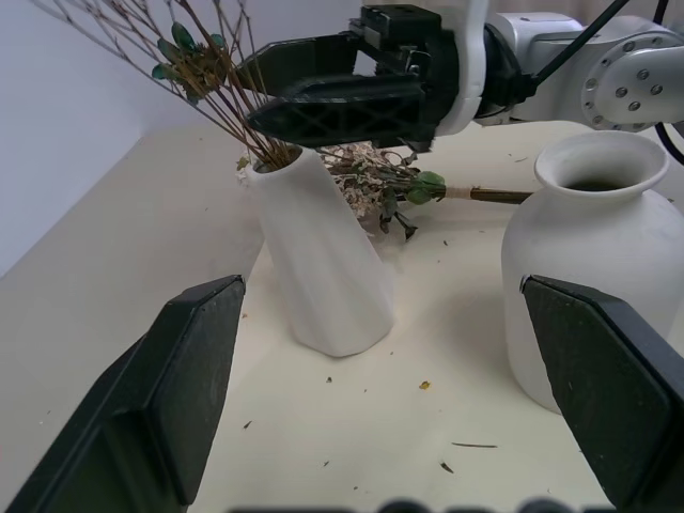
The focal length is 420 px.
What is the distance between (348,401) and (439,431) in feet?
0.195

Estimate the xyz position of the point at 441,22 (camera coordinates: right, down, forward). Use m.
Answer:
(0.045, -0.106, 0.188)

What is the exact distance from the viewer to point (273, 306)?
346mm

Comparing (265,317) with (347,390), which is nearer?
(347,390)

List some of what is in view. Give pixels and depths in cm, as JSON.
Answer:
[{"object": "tall slim white vase", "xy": [320, 267], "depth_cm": 25.5}, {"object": "cream-white bouquet", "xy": [376, 186], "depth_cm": 36.6}]

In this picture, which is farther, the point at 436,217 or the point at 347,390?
the point at 436,217

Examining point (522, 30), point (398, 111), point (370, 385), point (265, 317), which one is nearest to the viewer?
point (398, 111)

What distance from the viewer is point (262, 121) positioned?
0.548 ft

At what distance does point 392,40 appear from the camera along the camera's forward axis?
193 millimetres

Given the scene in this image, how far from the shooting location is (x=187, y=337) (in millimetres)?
70

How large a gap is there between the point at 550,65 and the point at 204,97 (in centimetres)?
18.2

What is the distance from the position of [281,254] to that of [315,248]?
23 mm

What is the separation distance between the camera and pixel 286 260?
258mm

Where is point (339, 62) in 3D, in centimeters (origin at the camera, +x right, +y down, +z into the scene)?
(-0.1, -11.2, 24.0)

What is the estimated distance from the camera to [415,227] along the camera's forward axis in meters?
0.354

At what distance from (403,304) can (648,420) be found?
0.248 meters

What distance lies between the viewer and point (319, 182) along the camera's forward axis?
9.31 inches

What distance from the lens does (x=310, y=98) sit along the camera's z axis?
160mm
